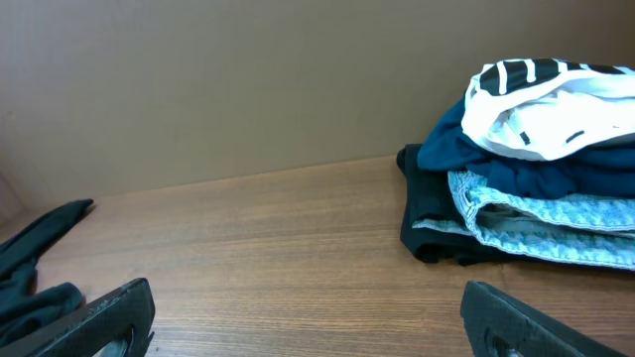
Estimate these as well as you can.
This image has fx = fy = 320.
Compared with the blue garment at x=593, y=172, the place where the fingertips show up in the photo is lower.
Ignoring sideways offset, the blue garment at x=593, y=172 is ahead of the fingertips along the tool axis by 8.4 in.
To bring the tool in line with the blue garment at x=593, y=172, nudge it right.
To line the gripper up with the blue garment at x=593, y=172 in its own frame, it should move 10.6 in right and 2.1 in down.
